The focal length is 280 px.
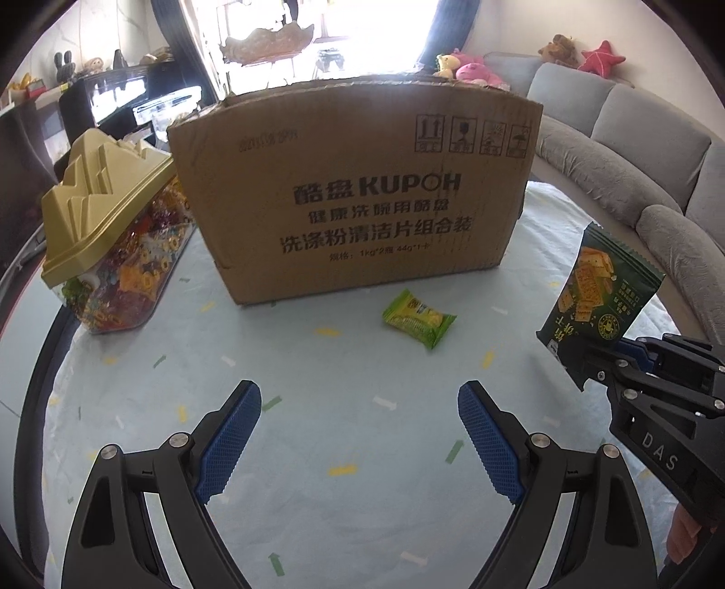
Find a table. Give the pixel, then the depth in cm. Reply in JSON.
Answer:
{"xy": [363, 452], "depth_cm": 14.1}

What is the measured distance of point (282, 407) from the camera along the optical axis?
160 mm

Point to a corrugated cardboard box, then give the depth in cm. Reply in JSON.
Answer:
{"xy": [358, 190], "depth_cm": 15.4}

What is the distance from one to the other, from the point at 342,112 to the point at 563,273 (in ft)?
0.808

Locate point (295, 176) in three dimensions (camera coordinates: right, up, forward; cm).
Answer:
(-3.6, 7.3, 14.0)

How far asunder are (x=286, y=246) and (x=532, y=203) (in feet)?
1.080

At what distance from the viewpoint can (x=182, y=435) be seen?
0.068 m

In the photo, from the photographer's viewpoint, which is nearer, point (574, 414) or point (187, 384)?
point (574, 414)

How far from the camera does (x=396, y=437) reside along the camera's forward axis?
0.145 meters

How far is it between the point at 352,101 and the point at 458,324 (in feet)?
0.526

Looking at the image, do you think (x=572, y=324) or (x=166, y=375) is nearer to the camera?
(x=572, y=324)

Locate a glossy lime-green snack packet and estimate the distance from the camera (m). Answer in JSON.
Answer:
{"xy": [418, 319], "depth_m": 0.181}

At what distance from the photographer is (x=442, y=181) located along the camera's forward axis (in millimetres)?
155

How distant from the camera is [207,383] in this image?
172mm

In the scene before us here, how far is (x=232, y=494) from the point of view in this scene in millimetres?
123

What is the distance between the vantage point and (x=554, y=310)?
5.52 inches

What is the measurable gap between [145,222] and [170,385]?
0.167m

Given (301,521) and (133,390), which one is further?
(133,390)

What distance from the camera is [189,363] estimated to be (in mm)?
182

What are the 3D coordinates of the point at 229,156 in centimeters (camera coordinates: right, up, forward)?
(-6.9, 8.1, 12.1)
